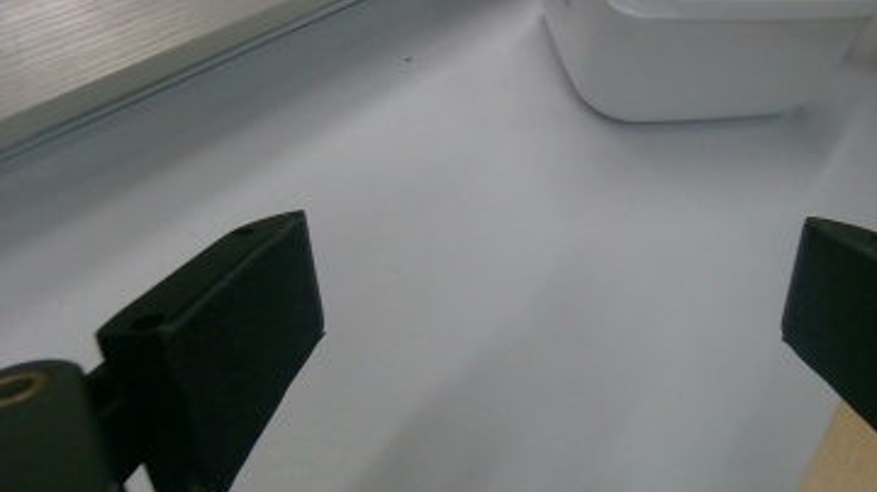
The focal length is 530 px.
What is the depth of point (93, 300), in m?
0.155
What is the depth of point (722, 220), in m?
0.201
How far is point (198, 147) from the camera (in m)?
0.192
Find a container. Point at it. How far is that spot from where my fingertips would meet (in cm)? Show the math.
Where the fingertips would meet: pixel (564, 281), depth ≈ 11.2 cm
Container: pixel (697, 37), depth ≈ 18.8 cm
Ahead = object depth − fingertip depth = 18.8 − 11.2 = 7.6 cm
Right of the fingertips ≈ 5.5 cm
Down from the fingertips ≈ -8.3 cm
Distance = √(ahead² + right² + down²) = √(7.6² + 5.5² + (-8.3)²) = 12.5 cm
